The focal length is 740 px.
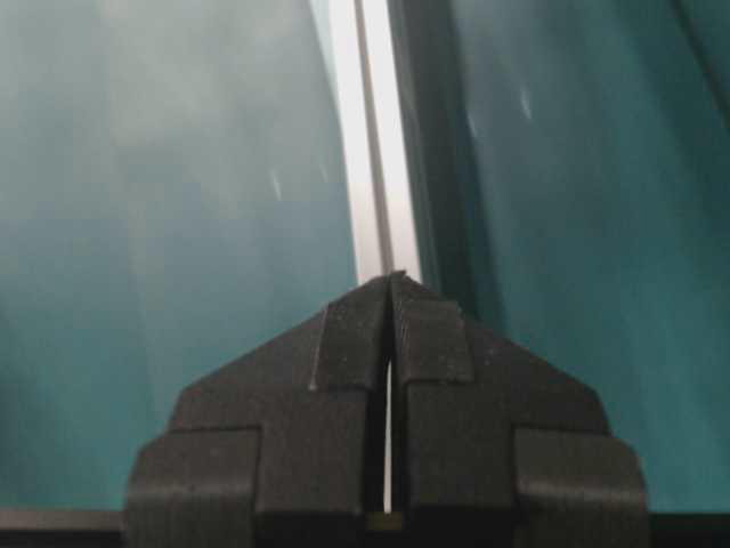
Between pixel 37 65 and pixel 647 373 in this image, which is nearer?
pixel 647 373

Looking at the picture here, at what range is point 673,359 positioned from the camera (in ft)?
1.113

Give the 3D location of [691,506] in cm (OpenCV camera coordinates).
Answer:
(14.5, 9.7, 32.5)

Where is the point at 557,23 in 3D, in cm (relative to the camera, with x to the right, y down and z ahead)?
(10.8, -14.3, 40.6)

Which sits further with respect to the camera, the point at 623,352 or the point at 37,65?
the point at 37,65

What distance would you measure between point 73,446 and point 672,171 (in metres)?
0.340

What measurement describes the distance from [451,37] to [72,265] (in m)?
0.253

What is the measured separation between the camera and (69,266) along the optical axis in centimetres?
42.9

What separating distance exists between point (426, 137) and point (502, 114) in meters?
0.042

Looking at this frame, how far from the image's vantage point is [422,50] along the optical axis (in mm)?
419

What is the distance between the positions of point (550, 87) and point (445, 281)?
0.120 metres

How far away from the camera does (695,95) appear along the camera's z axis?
14.81 inches

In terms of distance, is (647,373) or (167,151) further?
(167,151)

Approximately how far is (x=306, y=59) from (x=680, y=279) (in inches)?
9.41

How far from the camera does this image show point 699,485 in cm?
32.1

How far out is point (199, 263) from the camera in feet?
1.344

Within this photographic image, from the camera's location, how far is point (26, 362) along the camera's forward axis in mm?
417

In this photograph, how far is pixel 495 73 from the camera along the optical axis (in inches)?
15.94

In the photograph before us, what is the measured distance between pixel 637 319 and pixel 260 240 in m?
0.197

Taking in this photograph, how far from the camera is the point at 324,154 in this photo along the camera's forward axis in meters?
0.413

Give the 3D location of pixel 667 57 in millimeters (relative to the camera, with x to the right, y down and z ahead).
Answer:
(160, -118, 386)
